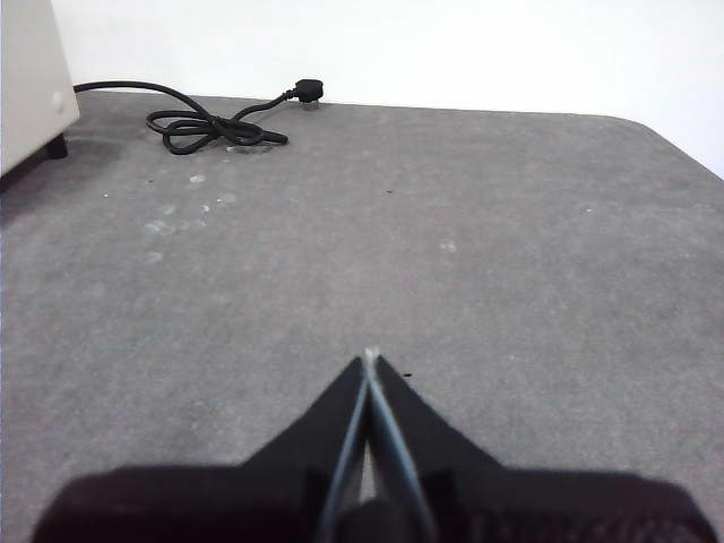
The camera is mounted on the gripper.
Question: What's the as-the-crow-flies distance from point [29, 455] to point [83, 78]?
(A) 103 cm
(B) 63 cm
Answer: (B)

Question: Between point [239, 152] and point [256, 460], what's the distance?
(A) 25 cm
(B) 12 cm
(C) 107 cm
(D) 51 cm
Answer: (D)

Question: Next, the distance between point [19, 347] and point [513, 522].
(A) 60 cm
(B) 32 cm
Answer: (B)

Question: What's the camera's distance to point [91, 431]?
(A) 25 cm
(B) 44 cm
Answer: (A)

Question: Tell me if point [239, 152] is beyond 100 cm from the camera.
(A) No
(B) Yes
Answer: (A)

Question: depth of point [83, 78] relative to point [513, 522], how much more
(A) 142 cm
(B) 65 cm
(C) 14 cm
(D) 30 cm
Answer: (B)

